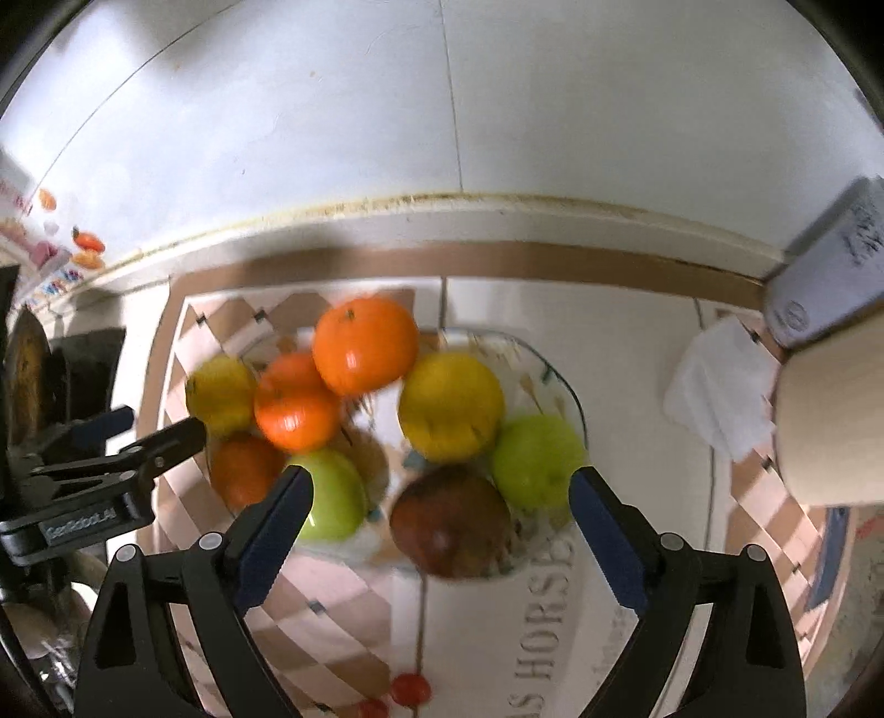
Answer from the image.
Q1. Counting pixel rows from the top of the image, which of the yellow fruit at (451,406) or the dark red apple at (451,519) has the lower row index?
A1. the yellow fruit

Q2. Which side should I shove the white cloth at (719,387) from, right or left, so it slides out of the frame across the more distant side edge?
A2. right

